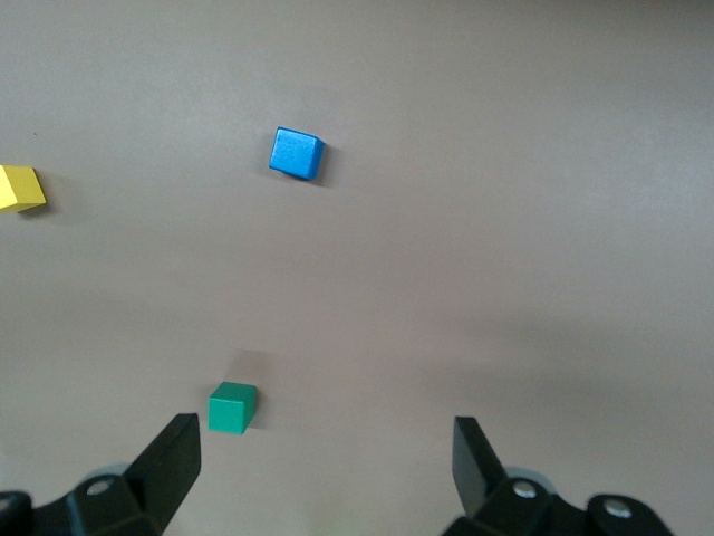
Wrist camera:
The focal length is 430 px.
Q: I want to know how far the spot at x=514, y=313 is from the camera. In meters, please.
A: I'd say 0.573 meters.
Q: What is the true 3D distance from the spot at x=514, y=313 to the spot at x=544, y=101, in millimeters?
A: Around 269 millimeters, point to point.
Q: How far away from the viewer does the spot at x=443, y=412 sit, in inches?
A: 23.8 inches.
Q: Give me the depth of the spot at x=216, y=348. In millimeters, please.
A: 611 millimeters.
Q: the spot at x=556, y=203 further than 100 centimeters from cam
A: no
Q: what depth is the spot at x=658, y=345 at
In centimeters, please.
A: I'd say 56.8 centimeters.
